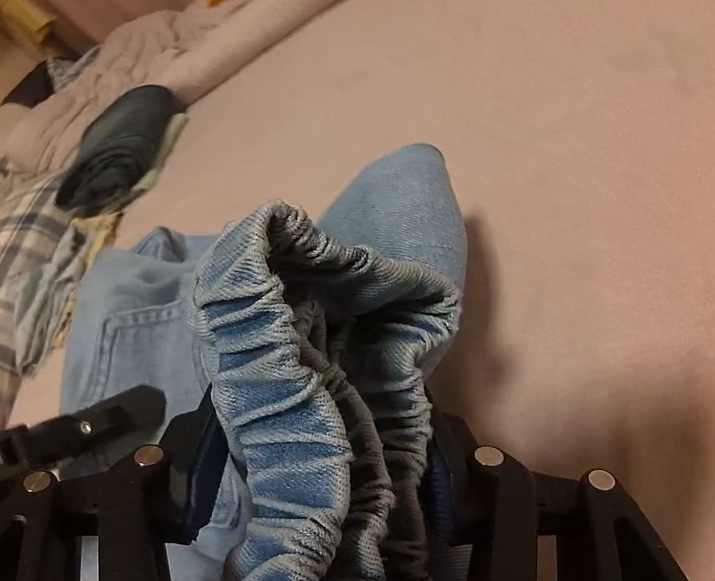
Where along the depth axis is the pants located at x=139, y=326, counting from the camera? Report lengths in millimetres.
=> I'd say 167mm.
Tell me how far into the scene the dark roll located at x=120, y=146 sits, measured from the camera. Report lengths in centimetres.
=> Somewhere near 50.0cm.
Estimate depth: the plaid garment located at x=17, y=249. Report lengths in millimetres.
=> The camera is 560mm from the plaid garment located at x=17, y=249.
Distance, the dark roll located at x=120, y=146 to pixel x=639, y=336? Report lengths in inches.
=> 25.4in
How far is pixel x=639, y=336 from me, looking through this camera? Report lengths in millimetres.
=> 117mm from the camera.
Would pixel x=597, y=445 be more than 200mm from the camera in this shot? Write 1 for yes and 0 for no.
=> 0
